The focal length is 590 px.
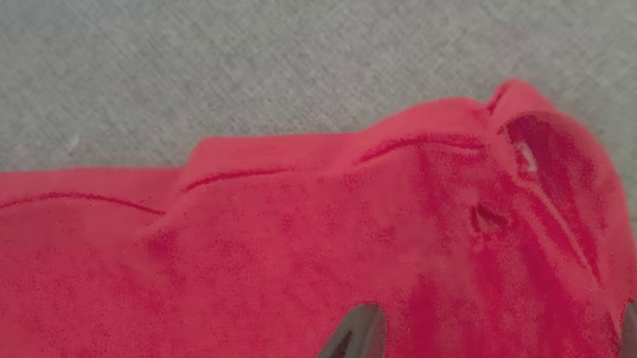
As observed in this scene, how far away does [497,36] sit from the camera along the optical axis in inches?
5.72

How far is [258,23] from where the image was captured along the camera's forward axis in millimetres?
163

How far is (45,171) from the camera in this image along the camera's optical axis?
0.552 ft

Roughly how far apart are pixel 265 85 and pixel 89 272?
61mm

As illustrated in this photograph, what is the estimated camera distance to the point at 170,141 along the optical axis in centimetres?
15.9

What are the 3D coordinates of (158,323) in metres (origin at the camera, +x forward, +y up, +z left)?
(0.149, -0.034, 0.036)

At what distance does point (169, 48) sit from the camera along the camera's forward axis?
0.17 metres

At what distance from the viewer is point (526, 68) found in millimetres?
141

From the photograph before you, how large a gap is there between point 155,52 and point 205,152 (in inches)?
1.28

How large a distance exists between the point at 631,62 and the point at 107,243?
0.14m

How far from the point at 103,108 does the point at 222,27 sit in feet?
0.12

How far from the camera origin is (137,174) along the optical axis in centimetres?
16.0

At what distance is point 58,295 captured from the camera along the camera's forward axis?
16.1 centimetres

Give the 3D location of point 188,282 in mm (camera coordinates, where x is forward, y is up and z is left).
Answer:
(148, -24, 29)

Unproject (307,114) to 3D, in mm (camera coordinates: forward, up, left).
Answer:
(151, 16, 2)

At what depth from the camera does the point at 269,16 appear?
6.40 inches

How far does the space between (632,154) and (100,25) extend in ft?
0.46
